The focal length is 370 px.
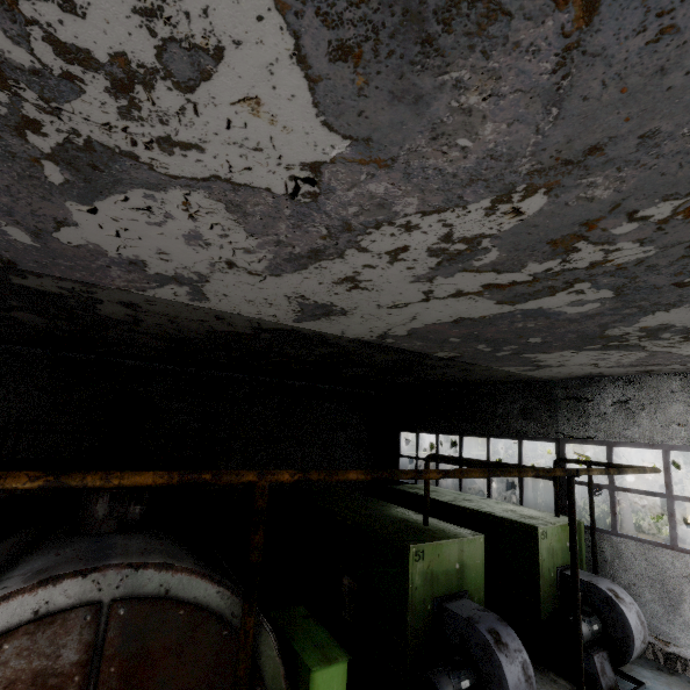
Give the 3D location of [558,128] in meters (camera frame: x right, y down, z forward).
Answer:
(1.32, -1.33, 2.29)

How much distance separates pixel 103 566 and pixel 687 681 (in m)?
12.0

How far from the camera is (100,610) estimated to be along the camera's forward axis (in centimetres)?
312

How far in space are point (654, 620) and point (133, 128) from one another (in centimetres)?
1353

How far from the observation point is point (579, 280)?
172 inches

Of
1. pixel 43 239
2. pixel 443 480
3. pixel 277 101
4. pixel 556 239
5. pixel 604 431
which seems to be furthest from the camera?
pixel 443 480

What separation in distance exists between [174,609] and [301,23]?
4.42 meters

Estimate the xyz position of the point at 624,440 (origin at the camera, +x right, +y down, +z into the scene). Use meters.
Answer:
(7.63, 2.62, 9.85)

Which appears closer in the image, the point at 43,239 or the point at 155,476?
the point at 155,476

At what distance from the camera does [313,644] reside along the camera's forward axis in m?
4.35

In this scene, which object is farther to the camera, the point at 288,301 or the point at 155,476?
the point at 288,301

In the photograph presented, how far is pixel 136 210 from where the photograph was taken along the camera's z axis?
361 centimetres

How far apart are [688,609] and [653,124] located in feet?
37.0

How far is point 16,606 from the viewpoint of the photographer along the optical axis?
9.43 feet

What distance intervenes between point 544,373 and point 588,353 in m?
2.83

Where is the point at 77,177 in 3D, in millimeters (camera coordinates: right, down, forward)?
(-2202, -1380, 3170)

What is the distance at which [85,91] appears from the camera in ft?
7.63

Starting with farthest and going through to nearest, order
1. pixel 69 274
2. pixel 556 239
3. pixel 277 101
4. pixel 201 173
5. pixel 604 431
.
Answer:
pixel 604 431 → pixel 69 274 → pixel 556 239 → pixel 201 173 → pixel 277 101

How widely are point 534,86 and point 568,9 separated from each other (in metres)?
0.38

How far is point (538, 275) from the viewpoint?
4328mm

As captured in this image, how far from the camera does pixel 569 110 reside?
2160mm

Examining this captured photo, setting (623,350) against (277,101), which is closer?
(277,101)

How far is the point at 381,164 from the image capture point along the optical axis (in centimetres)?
272
